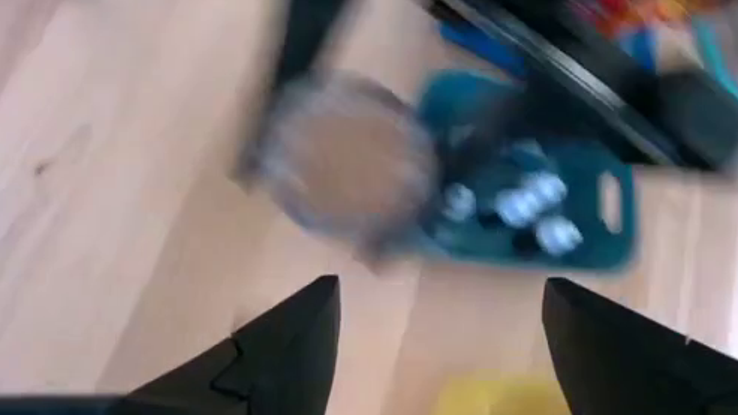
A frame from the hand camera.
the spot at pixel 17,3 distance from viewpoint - 10 in
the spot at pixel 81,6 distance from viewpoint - 10 in
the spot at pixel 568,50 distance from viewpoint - 5 in
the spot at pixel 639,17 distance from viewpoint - 13 in
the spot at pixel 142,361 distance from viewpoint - 9 in
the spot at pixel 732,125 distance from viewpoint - 5 in
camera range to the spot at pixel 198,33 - 11 in
